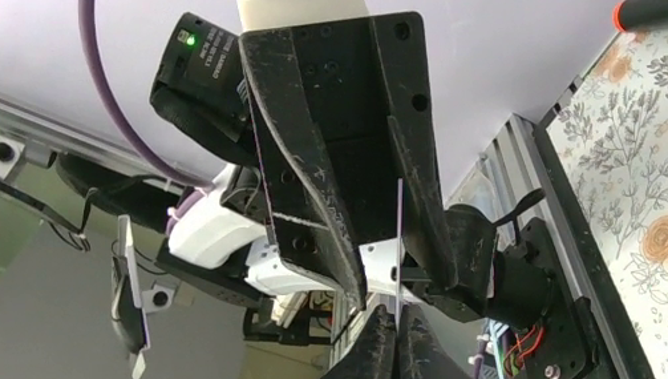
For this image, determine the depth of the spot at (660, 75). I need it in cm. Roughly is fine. Roughly 50 centimeters from the viewpoint.
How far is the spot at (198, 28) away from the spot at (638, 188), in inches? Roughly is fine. Straight line: 15 inches.
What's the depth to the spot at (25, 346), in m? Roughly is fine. Somewhere near 2.16 meters.
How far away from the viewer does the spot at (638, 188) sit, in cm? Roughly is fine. Depth: 47 centimeters.
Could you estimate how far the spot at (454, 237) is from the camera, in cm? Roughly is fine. 47 centimeters from the camera.
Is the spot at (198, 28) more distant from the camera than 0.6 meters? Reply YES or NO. NO
